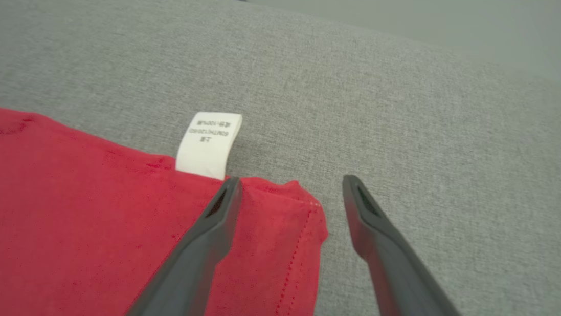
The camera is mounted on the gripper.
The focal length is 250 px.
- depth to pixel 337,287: 11.6 centimeters
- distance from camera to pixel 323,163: 14.8 centimeters
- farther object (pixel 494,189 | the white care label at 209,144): Pixel 494,189
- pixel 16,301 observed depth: 9.5 centimeters
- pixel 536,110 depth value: 20.3 centimeters
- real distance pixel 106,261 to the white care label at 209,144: 6.8 centimeters
